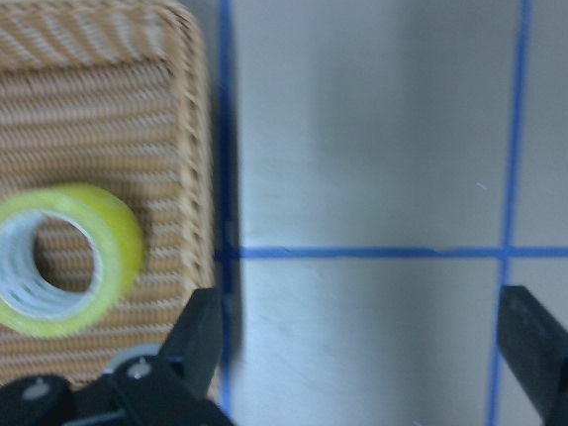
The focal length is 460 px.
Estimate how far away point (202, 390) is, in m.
0.12
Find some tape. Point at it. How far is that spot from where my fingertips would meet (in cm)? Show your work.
Where the fingertips would meet: pixel (358, 299), depth: about 15.9 cm
Tape: pixel (36, 309), depth: about 34.3 cm
Ahead = object depth - fingertip depth = 34.3 - 15.9 = 18.4 cm
Right of the fingertips: about -22.6 cm
Down from the fingertips: about 5.3 cm
Distance = sqrt(ahead^2 + right^2 + down^2) = sqrt(18.4^2 + (-22.6)^2 + 5.3^2) = 29.6 cm
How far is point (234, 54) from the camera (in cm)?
37.0
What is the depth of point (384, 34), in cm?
37.0
